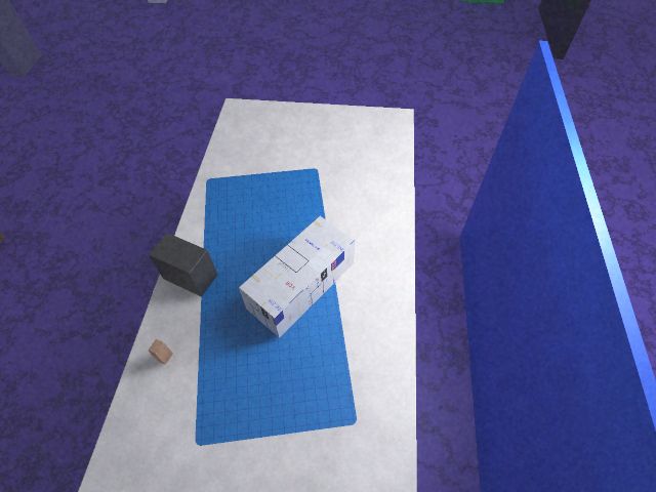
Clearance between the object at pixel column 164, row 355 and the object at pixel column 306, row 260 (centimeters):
16 cm
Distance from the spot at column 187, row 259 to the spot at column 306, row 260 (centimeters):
23 cm
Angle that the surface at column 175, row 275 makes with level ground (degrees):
90 deg
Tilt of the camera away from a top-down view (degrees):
35 deg
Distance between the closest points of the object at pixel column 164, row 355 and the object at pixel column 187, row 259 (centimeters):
13 cm
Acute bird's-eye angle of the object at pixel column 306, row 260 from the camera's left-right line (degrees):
48 deg
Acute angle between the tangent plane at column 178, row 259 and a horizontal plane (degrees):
0 deg
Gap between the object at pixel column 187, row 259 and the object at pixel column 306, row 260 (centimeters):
10 cm
